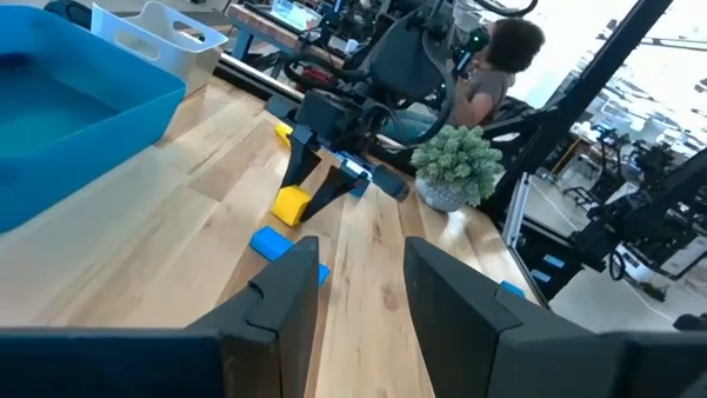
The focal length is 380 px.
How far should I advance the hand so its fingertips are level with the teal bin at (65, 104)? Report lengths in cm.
Roughly 31.0 centimetres
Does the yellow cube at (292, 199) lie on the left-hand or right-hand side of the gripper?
Left
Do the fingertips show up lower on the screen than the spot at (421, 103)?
Yes
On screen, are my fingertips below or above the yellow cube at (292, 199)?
Below
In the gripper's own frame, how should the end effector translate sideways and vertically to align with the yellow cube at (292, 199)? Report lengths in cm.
Left 5.5 centimetres / down 9.3 centimetres
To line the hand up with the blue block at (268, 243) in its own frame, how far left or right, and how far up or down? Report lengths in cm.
Left 7.0 centimetres / down 11.0 centimetres
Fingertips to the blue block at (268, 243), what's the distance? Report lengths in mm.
Roughly 252 millimetres
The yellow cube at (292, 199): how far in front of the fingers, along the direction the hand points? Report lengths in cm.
Roughly 28.2 centimetres
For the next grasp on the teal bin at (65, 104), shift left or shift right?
Left
